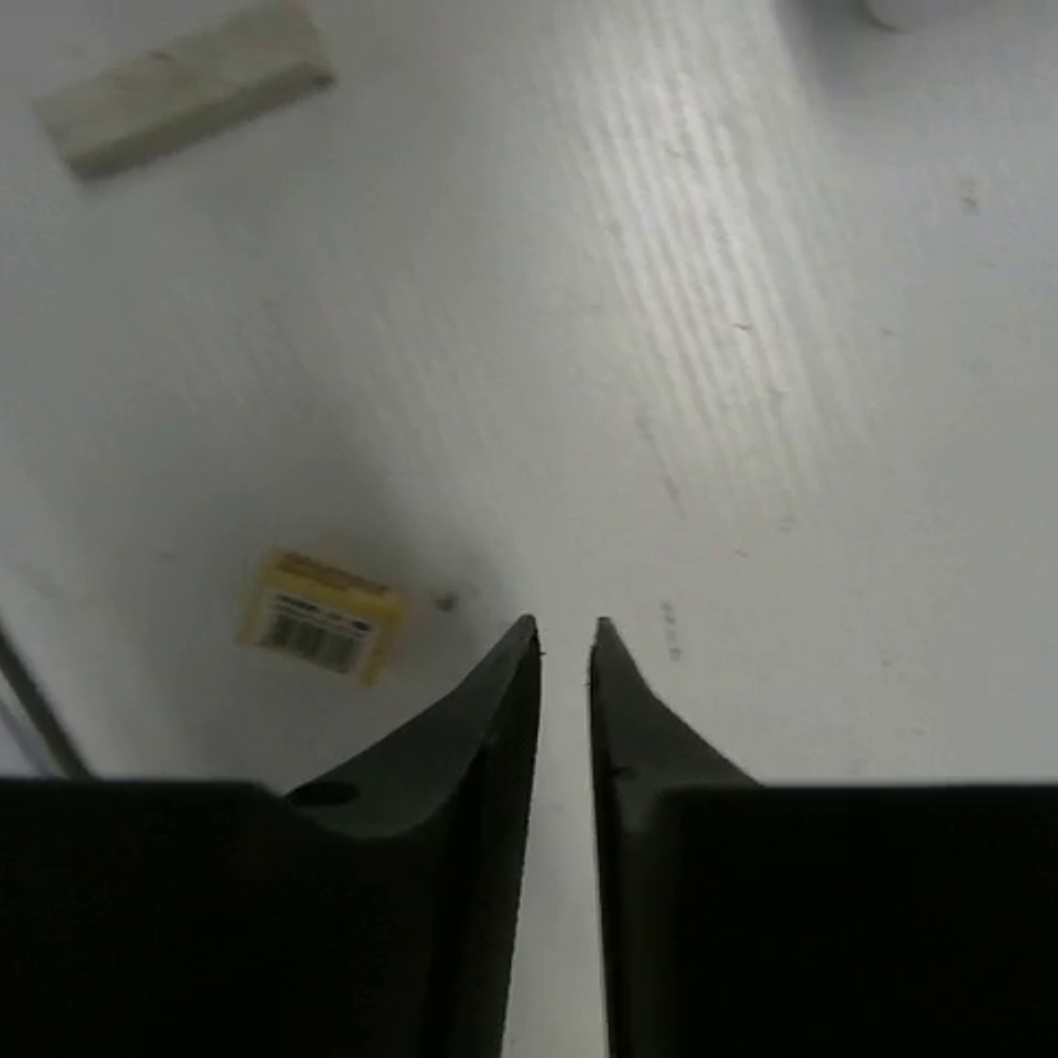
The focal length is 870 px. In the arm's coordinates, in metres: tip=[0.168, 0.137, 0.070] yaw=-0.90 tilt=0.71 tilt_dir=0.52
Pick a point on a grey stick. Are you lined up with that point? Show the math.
Grey stick: at (186, 89)
Spot straight below the gripper: (542, 563)
Offset right in the picture ~ -0.068 m
Offset up in the picture ~ 0.097 m
Picture right, in the arm's axes = (cos(yaw), sin(yaw)) = (cos(-0.90), sin(-0.90)) = (0.622, -0.783)
Picture up, in the arm's axes = (-sin(yaw), cos(yaw)) = (0.783, 0.622)
Move = offset right * picture right + offset up * picture up = -0.068 * (0.622, -0.783) + 0.097 * (0.783, 0.622) = (0.034, 0.114) m
New position = tip + move = (0.168, 0.137) + (0.034, 0.114) = (0.202, 0.251) m
Distance to move = sqrt(0.034**2 + 0.114**2) = 0.119 m
Lined up (within 0.02 m)? 0.119 >= 0.02, so no
